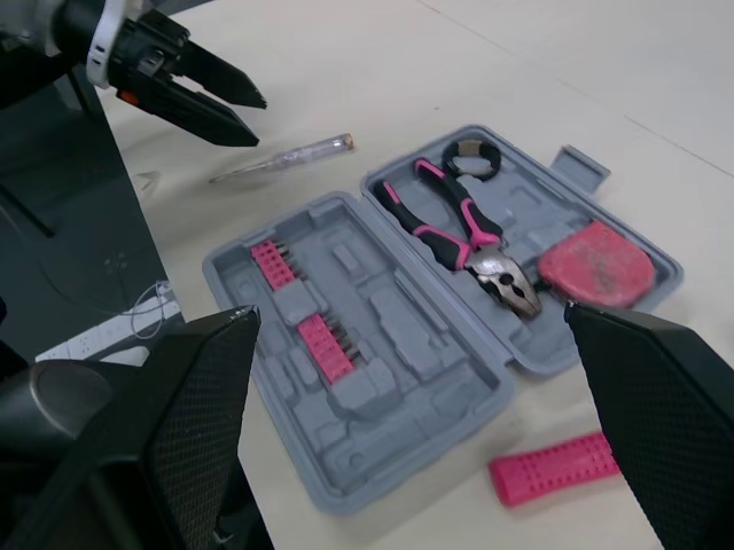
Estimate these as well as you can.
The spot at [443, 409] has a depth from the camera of 0.241 meters.
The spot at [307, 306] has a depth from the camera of 0.278 meters.
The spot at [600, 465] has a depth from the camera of 0.209 meters.
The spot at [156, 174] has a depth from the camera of 0.412 meters.
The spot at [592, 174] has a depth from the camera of 0.304 meters.
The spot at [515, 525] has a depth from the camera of 0.210 meters.
